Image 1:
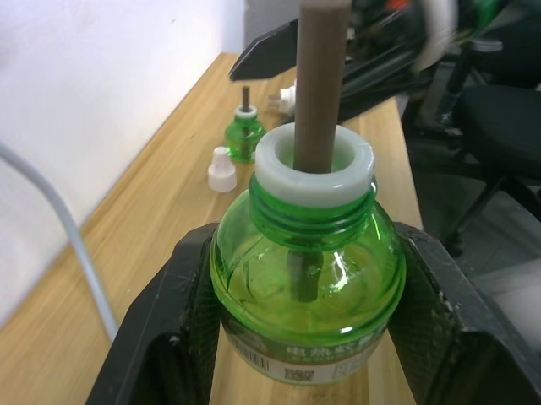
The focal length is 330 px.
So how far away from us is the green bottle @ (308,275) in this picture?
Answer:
2.6 in
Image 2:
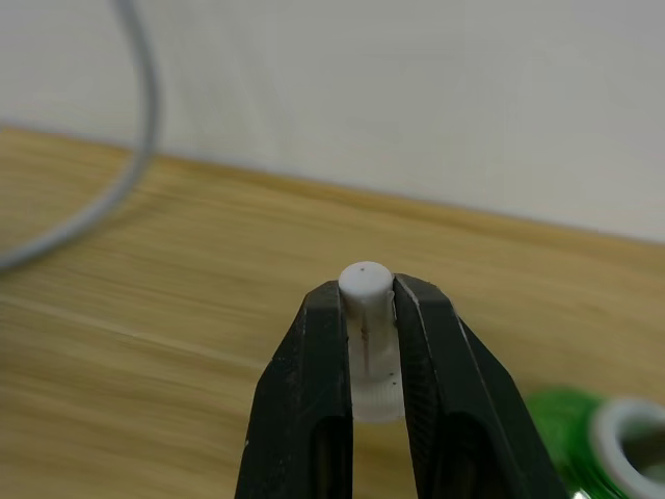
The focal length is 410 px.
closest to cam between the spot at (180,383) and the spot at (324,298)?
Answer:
The spot at (324,298)
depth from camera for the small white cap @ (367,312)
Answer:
3.8 in
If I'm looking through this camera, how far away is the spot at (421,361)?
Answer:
2.8 in
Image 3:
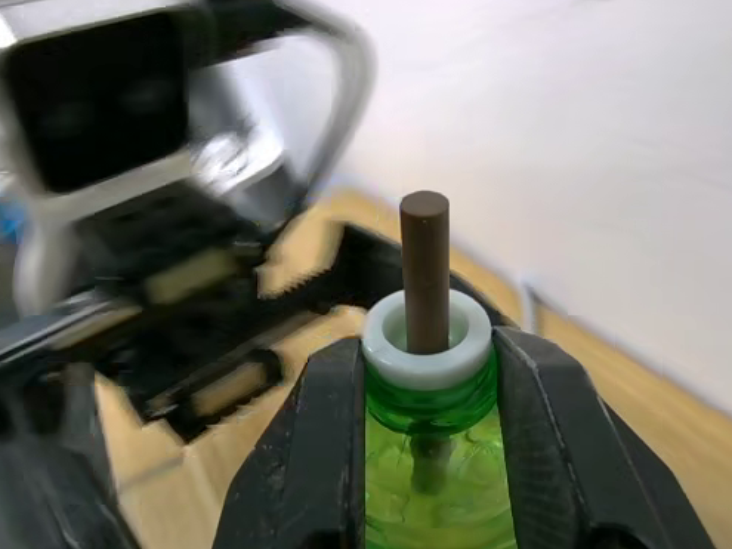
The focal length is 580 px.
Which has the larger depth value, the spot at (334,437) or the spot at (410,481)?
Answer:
The spot at (410,481)
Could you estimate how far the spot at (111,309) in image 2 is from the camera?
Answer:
5.8 in
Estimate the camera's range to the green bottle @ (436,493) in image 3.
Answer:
3.8 in
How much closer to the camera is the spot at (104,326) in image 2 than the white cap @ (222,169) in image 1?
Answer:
5.9 in
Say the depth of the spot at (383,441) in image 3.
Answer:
3.8 in
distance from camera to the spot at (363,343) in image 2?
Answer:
4.1 in
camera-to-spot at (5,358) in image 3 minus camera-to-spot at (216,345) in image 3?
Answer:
-1.1 in
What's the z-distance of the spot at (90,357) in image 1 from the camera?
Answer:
7.8 in
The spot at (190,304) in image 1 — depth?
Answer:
2.4 in
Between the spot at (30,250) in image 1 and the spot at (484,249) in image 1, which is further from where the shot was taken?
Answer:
The spot at (484,249) in image 1
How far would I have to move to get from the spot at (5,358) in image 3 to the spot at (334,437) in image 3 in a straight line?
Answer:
3.8 in
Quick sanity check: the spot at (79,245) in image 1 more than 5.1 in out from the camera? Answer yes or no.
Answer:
Yes
